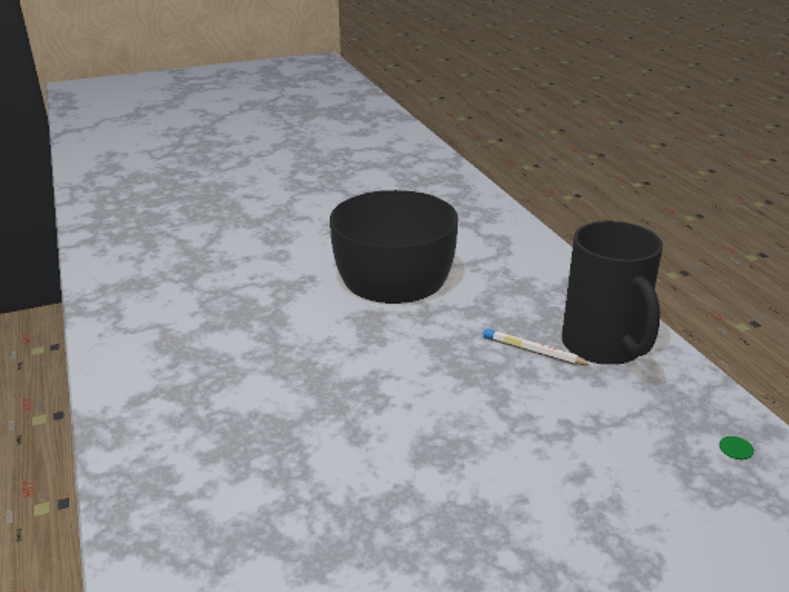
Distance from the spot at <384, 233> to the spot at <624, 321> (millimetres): 299 mm
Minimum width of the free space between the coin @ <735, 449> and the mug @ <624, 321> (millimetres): 89 mm
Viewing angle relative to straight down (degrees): 58 degrees
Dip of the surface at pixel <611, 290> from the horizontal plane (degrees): 90 degrees
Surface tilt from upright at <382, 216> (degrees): 5 degrees
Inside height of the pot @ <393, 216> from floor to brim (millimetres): 66 mm
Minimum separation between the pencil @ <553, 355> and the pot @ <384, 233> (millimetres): 80 mm
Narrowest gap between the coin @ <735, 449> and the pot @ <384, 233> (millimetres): 300 mm
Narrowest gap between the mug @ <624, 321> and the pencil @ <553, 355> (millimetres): 6 mm
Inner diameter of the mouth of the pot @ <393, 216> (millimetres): 126 mm
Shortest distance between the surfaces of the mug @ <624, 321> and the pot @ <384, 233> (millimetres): 124 mm
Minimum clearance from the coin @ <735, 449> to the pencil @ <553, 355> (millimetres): 123 mm
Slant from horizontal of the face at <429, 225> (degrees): 83 degrees
